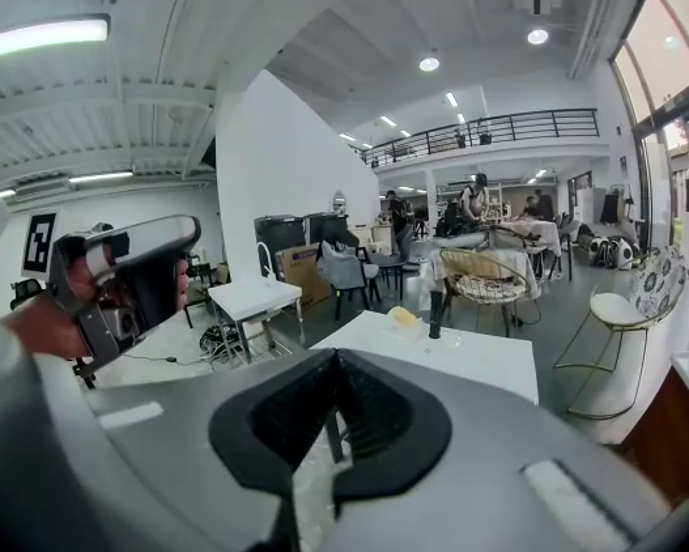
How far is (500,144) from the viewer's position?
3505mm

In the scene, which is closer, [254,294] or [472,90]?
[254,294]

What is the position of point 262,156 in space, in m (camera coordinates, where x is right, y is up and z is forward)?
(-1.109, 1.582, 2.215)

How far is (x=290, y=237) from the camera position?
2184mm

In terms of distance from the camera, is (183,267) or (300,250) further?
(300,250)

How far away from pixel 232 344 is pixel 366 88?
295.68 inches

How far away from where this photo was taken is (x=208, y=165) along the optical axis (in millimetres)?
2790

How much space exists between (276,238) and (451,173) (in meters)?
5.631

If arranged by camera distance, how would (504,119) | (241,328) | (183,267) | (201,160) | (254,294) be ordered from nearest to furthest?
(183,267)
(241,328)
(254,294)
(201,160)
(504,119)

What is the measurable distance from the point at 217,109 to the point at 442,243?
2408mm

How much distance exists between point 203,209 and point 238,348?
12.104 feet

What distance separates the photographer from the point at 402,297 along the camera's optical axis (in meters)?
2.140

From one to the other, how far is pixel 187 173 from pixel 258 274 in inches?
130.48

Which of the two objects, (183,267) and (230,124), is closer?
(183,267)

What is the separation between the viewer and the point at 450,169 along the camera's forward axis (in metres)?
4.800

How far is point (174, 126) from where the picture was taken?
67.30 inches

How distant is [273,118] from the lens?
7.425ft

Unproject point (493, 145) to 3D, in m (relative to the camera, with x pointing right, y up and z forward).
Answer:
(3.815, 3.157, 3.617)

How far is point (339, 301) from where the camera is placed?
1765mm

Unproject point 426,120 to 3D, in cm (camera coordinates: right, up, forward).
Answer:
(272.2, 492.1, 494.0)

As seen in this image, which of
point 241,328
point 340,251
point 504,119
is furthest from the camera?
point 504,119

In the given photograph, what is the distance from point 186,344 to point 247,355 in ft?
5.252

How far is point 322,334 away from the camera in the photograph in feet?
5.396
